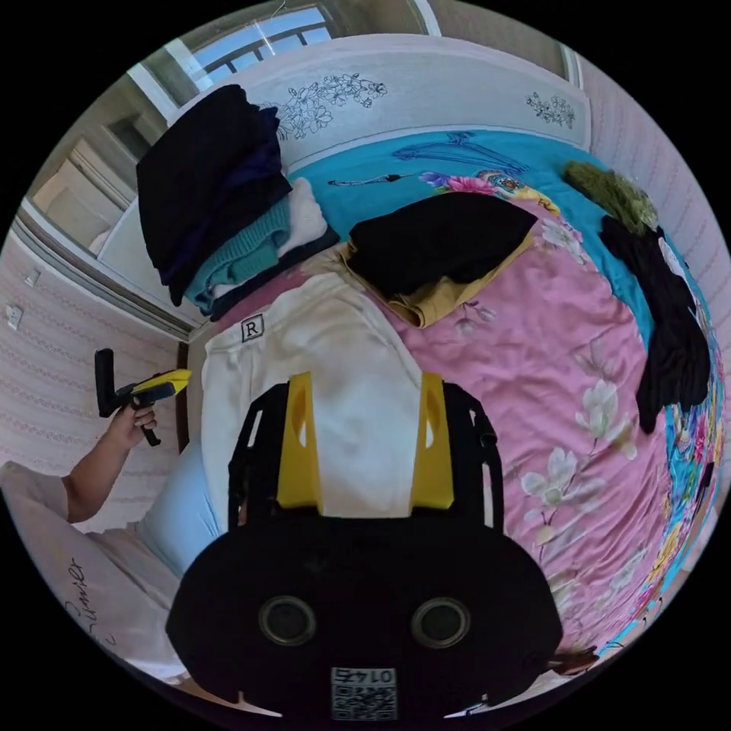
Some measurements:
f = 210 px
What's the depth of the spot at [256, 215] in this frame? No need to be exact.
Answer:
24 cm
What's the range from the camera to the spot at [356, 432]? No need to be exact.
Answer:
25 cm
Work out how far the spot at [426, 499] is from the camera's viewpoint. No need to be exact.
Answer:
6 cm
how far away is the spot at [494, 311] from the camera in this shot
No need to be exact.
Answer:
26 cm
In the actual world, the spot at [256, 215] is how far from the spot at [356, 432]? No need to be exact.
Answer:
34 cm
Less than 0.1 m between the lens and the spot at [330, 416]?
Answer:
no
